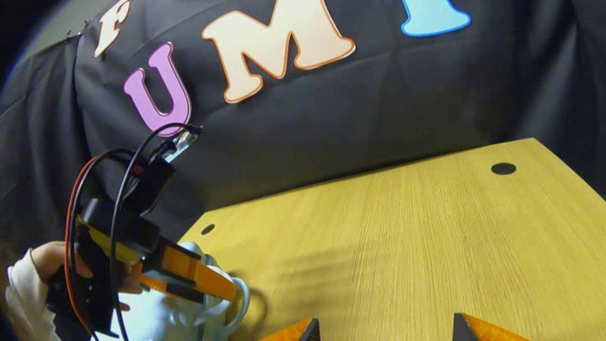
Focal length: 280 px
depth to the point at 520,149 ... 50 cm.
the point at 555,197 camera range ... 31 cm.
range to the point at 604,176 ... 42 cm.
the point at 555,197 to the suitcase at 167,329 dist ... 62 cm.
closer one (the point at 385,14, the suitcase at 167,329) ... The suitcase at 167,329.
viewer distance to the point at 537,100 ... 50 cm.
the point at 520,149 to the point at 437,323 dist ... 53 cm.
